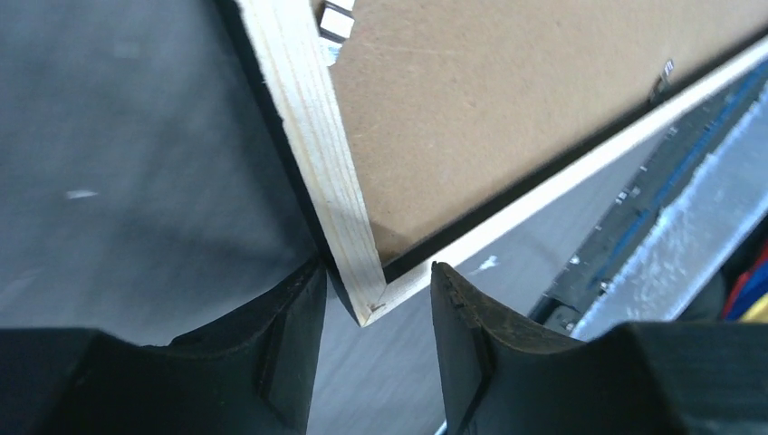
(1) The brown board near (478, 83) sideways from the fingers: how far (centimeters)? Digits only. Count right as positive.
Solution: 3.8
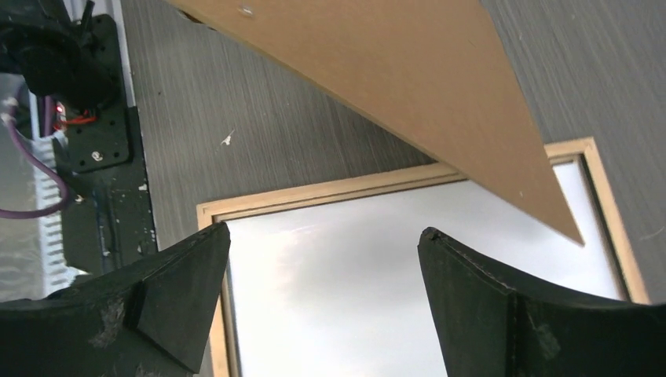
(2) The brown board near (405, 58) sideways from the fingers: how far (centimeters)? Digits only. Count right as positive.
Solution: 4.2
